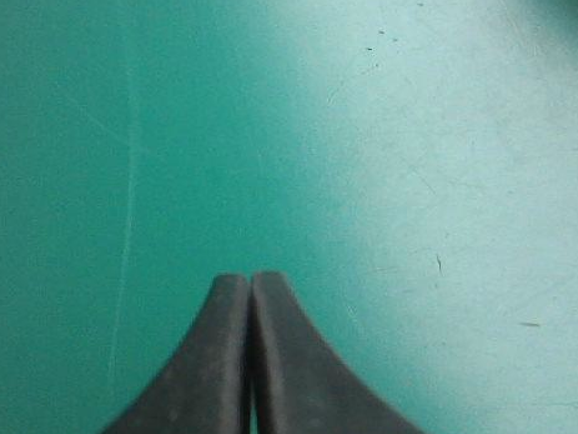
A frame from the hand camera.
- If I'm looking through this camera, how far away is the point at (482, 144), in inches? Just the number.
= 13.9
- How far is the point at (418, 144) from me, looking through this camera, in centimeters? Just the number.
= 35.9
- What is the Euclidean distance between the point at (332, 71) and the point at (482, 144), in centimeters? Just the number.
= 9.8
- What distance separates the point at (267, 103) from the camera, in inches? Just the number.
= 15.1
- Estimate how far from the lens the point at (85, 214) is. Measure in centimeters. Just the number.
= 39.2
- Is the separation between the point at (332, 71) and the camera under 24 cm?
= No
